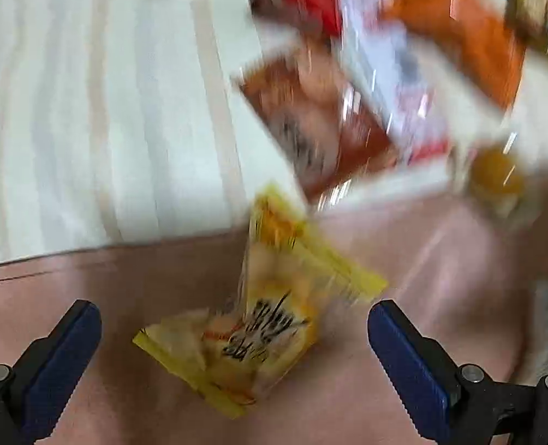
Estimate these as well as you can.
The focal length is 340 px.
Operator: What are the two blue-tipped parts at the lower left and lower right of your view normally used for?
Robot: Gripping objects
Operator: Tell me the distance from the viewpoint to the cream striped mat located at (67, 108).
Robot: Around 0.170 metres.
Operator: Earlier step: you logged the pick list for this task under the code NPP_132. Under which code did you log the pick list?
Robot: I logged the pick list under the code NPP_132.
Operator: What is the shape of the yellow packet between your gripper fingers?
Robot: It is a crumpled, roughly rectangular packet with flared ends.
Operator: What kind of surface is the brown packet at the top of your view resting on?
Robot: It is resting on a pale cream surface with faint stripes.
